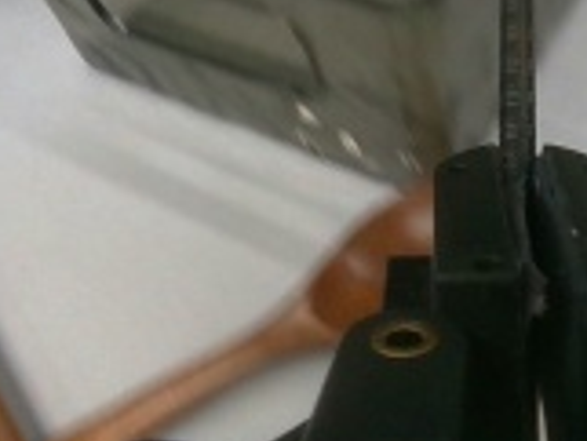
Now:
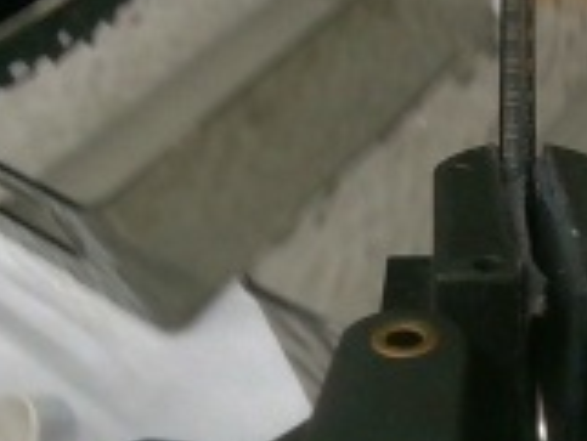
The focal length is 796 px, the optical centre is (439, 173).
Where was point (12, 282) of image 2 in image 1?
out of view
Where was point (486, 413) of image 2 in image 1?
on the gripper
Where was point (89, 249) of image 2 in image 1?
out of view
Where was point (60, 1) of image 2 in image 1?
out of view
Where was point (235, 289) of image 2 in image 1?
out of view
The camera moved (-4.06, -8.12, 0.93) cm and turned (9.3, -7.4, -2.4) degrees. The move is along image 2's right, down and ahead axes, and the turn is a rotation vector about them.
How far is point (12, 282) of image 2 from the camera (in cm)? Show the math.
Match in image 1: out of view, so can't triangulate
Depth: about 35.9 cm
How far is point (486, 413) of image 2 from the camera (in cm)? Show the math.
Match in image 1: it moves with the camera, so can't triangulate
Depth: about 7.7 cm
